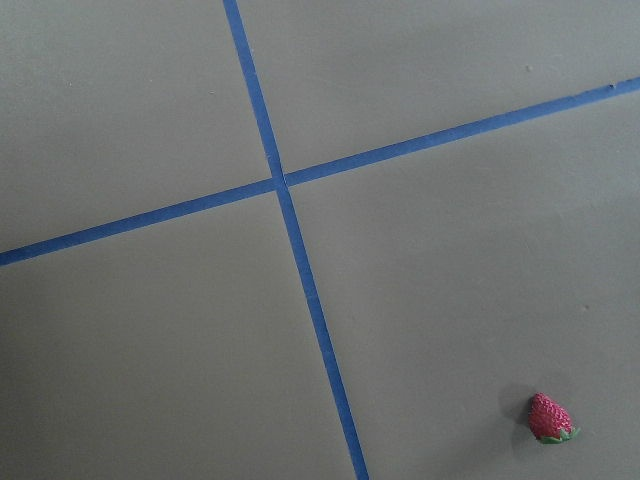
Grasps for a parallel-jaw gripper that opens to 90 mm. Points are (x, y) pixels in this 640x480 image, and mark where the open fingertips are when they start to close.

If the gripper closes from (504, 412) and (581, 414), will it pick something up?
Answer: Yes

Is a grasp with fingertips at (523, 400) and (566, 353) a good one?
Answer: No

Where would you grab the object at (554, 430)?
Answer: [[519, 441], [564, 392]]

